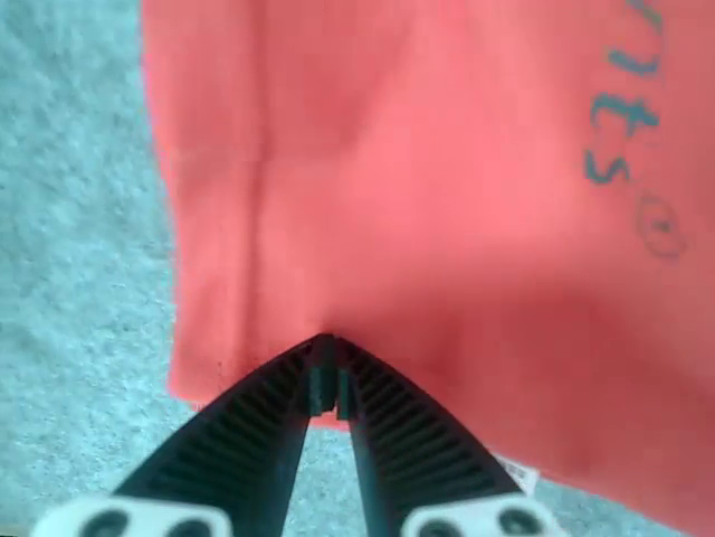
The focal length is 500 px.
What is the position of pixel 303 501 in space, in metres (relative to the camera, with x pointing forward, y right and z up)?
(0.189, -0.024, -0.087)

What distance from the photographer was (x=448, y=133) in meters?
0.111

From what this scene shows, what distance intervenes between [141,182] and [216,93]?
3.4 cm

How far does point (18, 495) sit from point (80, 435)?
60 mm

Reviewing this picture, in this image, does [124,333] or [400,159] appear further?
[124,333]

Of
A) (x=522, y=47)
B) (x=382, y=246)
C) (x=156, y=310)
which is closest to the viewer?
(x=522, y=47)

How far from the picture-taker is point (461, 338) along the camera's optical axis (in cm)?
13.7

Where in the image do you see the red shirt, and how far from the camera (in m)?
(447, 168), 0.116 m

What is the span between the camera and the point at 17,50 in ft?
0.366

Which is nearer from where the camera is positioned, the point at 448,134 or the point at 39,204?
the point at 448,134

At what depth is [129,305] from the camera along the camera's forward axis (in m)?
0.148

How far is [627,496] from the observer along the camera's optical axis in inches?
6.07

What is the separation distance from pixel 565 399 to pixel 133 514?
0.113 m

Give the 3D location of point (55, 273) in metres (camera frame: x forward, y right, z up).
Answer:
(0.144, -0.089, -0.001)

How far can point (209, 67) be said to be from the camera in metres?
0.105

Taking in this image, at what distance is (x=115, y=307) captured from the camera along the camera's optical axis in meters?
0.148

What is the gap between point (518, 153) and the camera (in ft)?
0.369

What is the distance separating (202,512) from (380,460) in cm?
3.1
